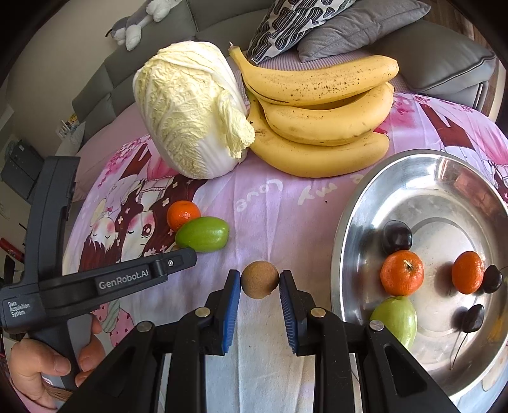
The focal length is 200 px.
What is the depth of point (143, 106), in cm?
13.4
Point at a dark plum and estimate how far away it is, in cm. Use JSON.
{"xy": [396, 235], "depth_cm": 12.8}
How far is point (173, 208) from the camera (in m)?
0.207
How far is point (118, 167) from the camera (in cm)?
38.7
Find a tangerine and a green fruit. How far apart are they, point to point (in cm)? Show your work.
Tangerine: at (403, 267), depth: about 11.1 cm
Green fruit: at (207, 234), depth: about 18.1 cm
Offset across the image: about 15.5 cm
Depth offset = 18.1 - 11.1 = 7.0 cm
Distance = sqrt(offset across the image^2 + depth offset^2) = sqrt(15.5^2 + 7.0^2) = 17.0 cm
